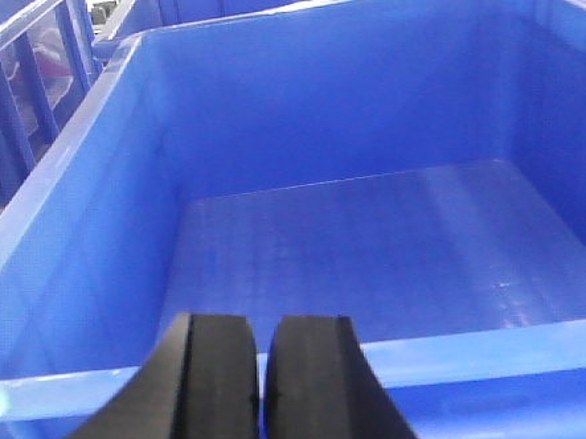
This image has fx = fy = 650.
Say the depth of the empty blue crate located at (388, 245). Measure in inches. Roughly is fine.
20 in
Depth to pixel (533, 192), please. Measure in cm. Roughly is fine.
53 cm
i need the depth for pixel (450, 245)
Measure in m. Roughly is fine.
0.49 m
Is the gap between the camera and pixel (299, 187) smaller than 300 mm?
no
